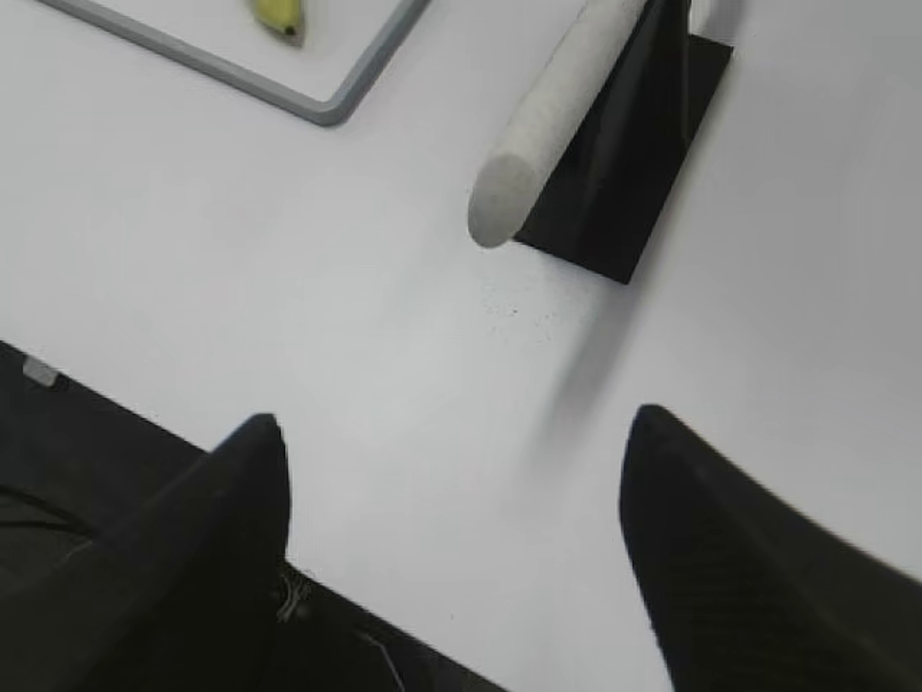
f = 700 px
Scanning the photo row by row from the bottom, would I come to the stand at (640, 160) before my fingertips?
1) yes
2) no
2

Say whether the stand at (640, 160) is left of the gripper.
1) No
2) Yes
1

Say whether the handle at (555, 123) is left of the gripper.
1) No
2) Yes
1

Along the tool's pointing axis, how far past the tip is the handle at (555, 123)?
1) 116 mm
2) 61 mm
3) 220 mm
1

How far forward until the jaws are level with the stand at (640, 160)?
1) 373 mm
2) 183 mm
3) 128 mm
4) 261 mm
4

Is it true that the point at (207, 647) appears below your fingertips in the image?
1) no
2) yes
2

